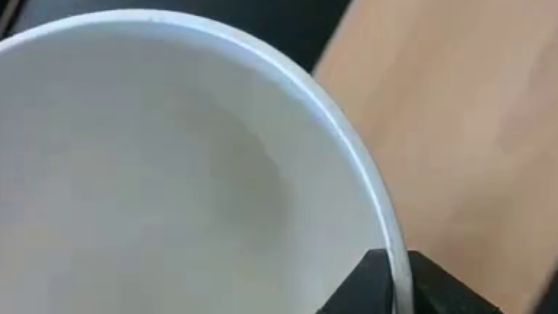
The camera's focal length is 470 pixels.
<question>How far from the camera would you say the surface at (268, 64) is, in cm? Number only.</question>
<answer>11.5</answer>
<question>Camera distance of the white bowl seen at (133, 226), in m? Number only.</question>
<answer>0.157</answer>
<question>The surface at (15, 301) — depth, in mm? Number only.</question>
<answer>157</answer>
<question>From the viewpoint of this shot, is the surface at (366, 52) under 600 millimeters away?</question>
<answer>yes</answer>
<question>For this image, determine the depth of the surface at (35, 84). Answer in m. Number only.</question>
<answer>0.140</answer>
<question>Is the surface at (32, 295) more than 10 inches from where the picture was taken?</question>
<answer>no</answer>
